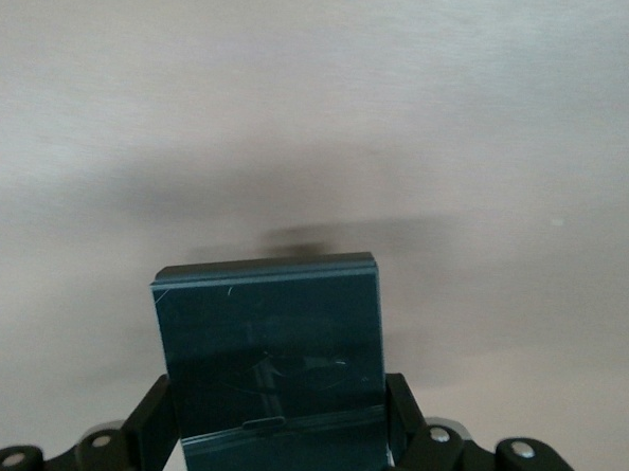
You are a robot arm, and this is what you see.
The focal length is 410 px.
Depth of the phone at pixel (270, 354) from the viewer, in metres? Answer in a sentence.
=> From the viewpoint of this photo, the phone at pixel (270, 354) is 0.128 metres away.
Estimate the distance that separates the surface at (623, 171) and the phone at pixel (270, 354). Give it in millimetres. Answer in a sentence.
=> Between the surface at (623, 171) and the phone at pixel (270, 354), the distance is 157 millimetres.
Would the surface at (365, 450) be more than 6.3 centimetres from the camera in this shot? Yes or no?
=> Yes.
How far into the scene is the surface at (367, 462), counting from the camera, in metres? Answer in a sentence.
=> The surface at (367, 462) appears at a camera distance of 0.136 metres.
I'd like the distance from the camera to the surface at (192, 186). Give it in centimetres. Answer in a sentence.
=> The z-distance from the camera to the surface at (192, 186) is 17.6 centimetres.
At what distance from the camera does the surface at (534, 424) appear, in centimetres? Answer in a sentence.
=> In this image, the depth of the surface at (534, 424) is roughly 20.3 centimetres.
